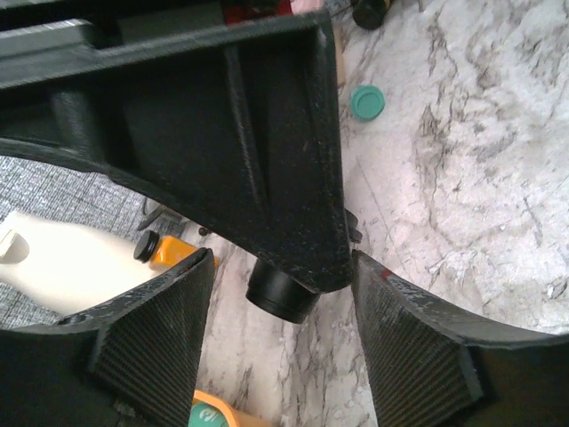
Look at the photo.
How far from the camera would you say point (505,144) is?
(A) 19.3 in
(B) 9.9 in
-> B
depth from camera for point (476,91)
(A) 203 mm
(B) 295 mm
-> B
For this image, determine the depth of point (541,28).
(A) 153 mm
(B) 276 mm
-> B
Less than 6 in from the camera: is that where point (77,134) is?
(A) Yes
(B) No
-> A
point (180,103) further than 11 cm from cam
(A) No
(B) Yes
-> A
